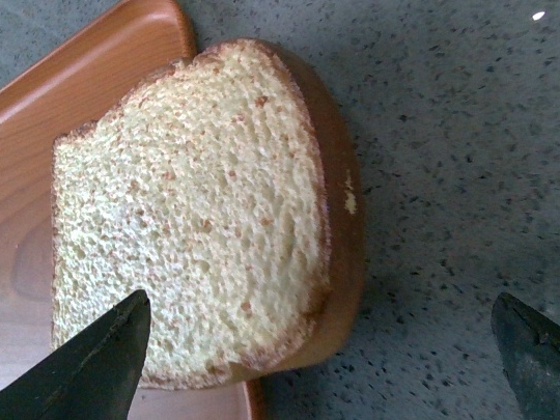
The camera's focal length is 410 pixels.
[request] Looking at this photo, what's the depth of the spot at (32, 407)?
[reply] 64 mm.
[request] I'd like to know the distance between the spot at (1, 165) and the spot at (523, 30).
[reply] 272 mm.
[request] Checking: how far is the spot at (1, 165) from my camera right now?
[reply] 247 mm.
